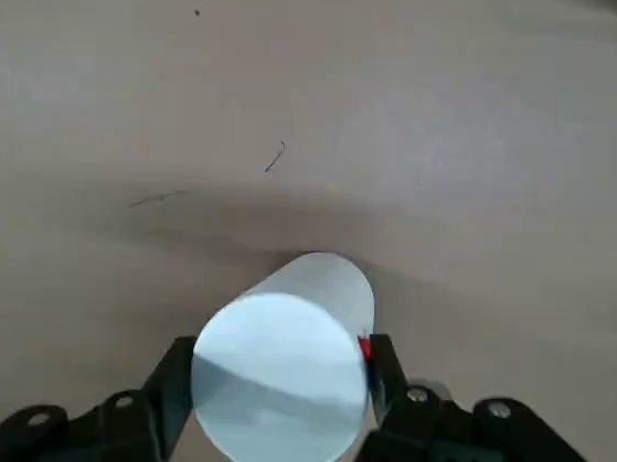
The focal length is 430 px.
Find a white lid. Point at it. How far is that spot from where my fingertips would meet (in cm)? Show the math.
Where the fingertips would meet: pixel (286, 348), depth ~ 15.6 cm
White lid: pixel (279, 376), depth ~ 12.7 cm
Ahead = object depth - fingertip depth = 12.7 - 15.6 = -2.9 cm
Right of the fingertips ~ 0.0 cm
Down from the fingertips ~ -0.2 cm
Distance = sqrt(ahead**2 + right**2 + down**2) = sqrt((-2.9)**2 + 0.0**2 + (-0.2)**2) = 2.9 cm
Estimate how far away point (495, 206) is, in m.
0.237
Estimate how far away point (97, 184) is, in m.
0.256
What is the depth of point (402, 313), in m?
0.244
